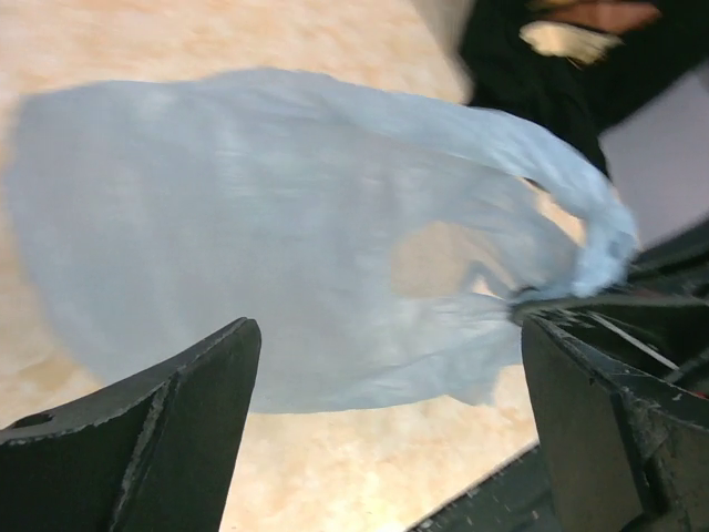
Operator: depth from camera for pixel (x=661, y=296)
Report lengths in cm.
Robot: Pixel (x=661, y=296) lies at roughly 19.6 cm from the camera.
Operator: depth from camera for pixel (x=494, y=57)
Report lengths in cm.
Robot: Pixel (x=494, y=57) lies at roughly 66.5 cm from the camera.
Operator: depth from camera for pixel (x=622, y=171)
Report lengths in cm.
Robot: Pixel (x=622, y=171) lies at roughly 80.1 cm from the camera.
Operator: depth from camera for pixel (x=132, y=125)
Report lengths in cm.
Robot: Pixel (x=132, y=125) lies at roughly 44.1 cm from the camera.
